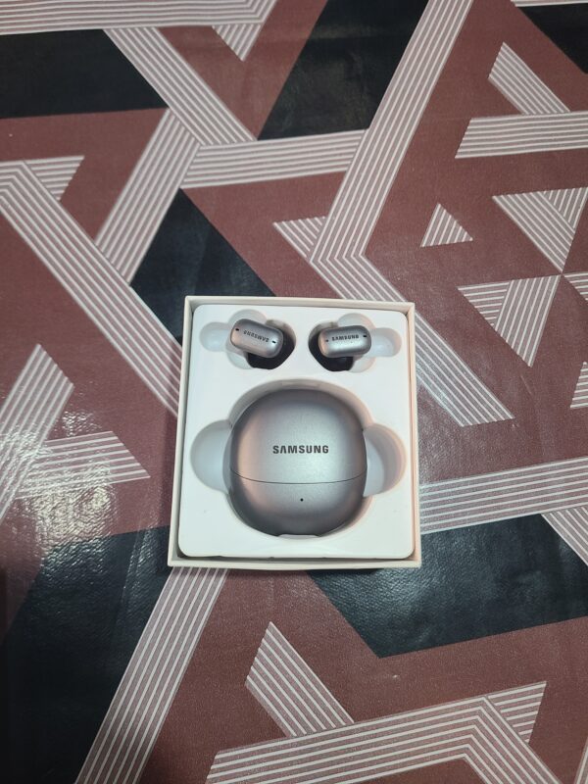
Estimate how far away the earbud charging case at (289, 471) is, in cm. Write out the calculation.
Edge pixels: (297, 388), (297, 535)
Physical size ≈ 5.9 cm
Size in the image = 535 - 388 = 147 px
Focal length ≈ 590 px
Distance = focal length · physical size / size in the image = 590 · 5.9 / 147 = 23.7 cm
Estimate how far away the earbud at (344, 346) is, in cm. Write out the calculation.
Edge pixels: (309, 347), (371, 347)
Physical size ≈ 2.6 cm
Size in the image = 371 - 309 = 62 px
Distance = focal length · physical size / size in the image = 590 · 2.6 / 62 = 24.7 cm
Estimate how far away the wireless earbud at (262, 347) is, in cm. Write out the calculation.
Edge pixels: (230, 343), (294, 343)
Physical size ≈ 2.7 cm
Size in the image = 294 - 230 = 64 px
Distance = focal length · physical size / size in the image = 590 · 2.7 / 64 = 24.9 cm
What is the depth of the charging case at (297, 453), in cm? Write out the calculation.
Edge pixels: (297, 388), (297, 535)
Physical size ≈ 5.9 cm
Size in the image = 535 - 388 = 147 px
Distance = focal length · physical size / size in the image = 590 · 5.9 / 147 = 23.7 cm
